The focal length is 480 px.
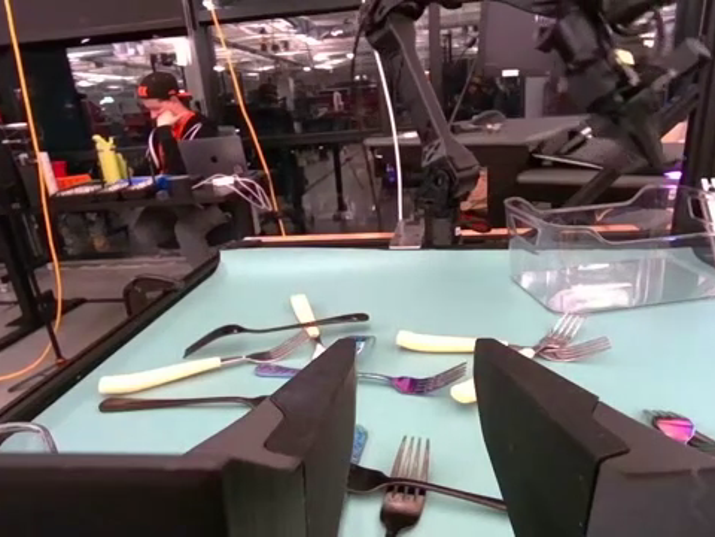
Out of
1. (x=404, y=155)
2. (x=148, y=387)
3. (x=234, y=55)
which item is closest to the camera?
(x=148, y=387)

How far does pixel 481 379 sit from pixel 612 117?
0.554 m

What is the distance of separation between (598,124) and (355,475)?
47.8 centimetres

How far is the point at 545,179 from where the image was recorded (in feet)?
3.389

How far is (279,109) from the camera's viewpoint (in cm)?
353.8

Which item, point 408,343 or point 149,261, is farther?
point 149,261

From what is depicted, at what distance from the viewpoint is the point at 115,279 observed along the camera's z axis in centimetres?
352.6

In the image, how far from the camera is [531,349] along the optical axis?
1.510 feet

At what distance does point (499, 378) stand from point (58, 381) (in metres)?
0.500

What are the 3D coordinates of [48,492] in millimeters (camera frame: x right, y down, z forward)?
(-23, 17, 36)

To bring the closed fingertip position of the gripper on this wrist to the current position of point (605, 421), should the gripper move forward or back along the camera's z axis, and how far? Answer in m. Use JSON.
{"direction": "back", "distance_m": 0.043}

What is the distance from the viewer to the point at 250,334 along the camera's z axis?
21.82 inches

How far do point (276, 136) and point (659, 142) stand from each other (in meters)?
3.253

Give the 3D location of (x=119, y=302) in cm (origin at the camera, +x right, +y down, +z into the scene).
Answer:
(-152.0, 21.5, 311.1)

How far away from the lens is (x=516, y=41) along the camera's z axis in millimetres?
1054

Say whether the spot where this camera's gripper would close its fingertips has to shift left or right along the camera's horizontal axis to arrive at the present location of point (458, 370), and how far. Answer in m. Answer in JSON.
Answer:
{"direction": "right", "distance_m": 0.079}

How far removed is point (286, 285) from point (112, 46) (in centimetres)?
356.3

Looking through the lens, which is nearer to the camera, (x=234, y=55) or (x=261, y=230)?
(x=261, y=230)

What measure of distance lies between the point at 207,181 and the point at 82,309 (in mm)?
1456

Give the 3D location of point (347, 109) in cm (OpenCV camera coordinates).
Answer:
(-6.9, -115.9, 353.8)

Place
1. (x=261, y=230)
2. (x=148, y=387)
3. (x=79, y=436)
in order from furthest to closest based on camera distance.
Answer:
(x=261, y=230) → (x=148, y=387) → (x=79, y=436)

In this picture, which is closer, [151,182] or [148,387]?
[148,387]

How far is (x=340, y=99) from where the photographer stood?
3521 mm

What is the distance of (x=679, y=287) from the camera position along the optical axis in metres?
0.536

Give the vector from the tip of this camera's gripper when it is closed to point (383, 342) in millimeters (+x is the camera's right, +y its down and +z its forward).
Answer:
(15, 58, 403)

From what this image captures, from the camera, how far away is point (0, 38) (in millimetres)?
3289

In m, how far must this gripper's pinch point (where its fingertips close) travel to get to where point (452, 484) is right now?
0.250
